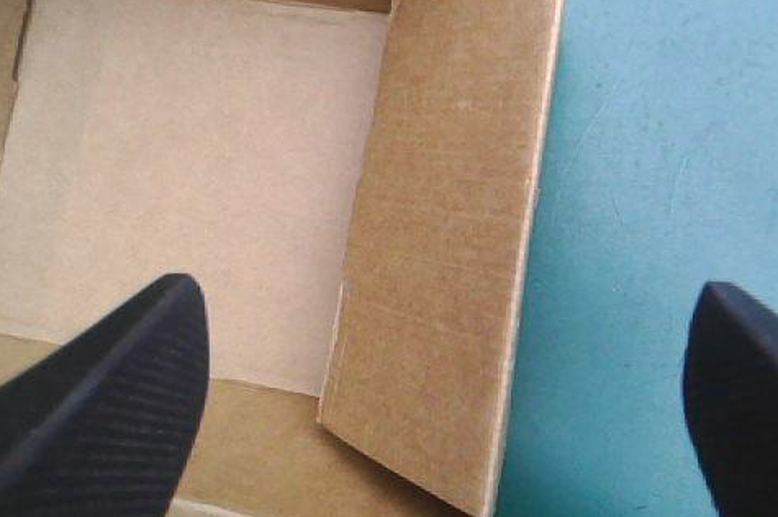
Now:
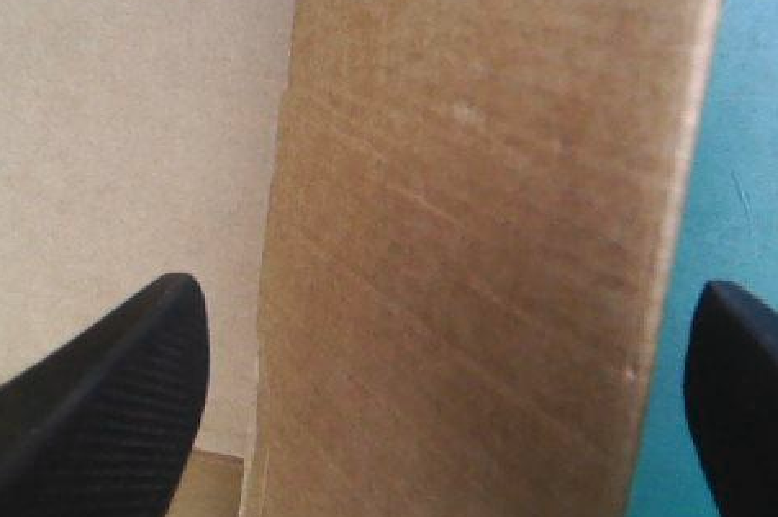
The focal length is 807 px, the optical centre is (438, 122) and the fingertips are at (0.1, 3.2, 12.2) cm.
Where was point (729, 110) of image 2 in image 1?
[609, 162]
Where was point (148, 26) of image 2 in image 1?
[278, 116]
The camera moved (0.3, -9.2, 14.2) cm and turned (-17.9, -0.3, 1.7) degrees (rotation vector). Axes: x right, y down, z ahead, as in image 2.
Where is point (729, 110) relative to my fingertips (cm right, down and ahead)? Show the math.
Match in image 1: (609, 162)
Lens distortion: small
Corrected for the turn = (609, 162) rotated by (17.9, 0.3, -1.7) degrees = (617, -101)
Shift in y = -101 - 110 = -211 px
Pixels from centre = -101 - 122 = -223 px
Depth = (focal length * move down - pixels from centre * move ahead) / shift = (807 * (-9.2) - (-223) * 14.2) / (-211) = (-7424.4 - (-3166.6)) / (-211) = -4257.8 / (-211) = 20.2 cm
Right of the camera = (x - centre x) * depth / focal length = (729 - 438) * 20.2 / 807 = 7.3 cm
Down from the camera = (y - centre y) * depth / focal length = (110 - 122) * 20.2 / 807 = -0.3 cm
Offset = (right, down, depth) - fingertips = (7.3, -0.3, 20.2) - (0.1, 3.2, 12.2) = (7.2, -3.5, 8.0) cm
Between the fingers? no
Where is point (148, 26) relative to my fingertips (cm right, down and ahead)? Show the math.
Match in image 1: (278, 116)
Lens distortion: small
Corrected for the turn = (278, 116) rotated by (17.9, 0.3, -1.7) degrees = (270, -140)
Shift in y = -140 - 26 = -166 px
Pixels from centre = -140 - 122 = -262 px
Depth = (focal length * move down - pixels from centre * move ahead) / shift = (807 * (-9.2) - (-262) * 14.2) / (-166) = (-7424.4 - (-3720.4)) / (-166) = -3704 / (-166) = 22.3 cm
Right of the camera = (x - centre x) * depth / focal length = (148 - 438) * 22.3 / 807 = -8.0 cm
Down from the camera = (y - centre y) * depth / focal length = (26 - 122) * 22.3 / 807 = -2.7 cm
Offset = (right, down, depth) - fingertips = (-8.0, -2.7, 22.3) - (0.1, 3.2, 12.2) = (-8.1, -5.9, 10.1) cm
Between the fingers? no
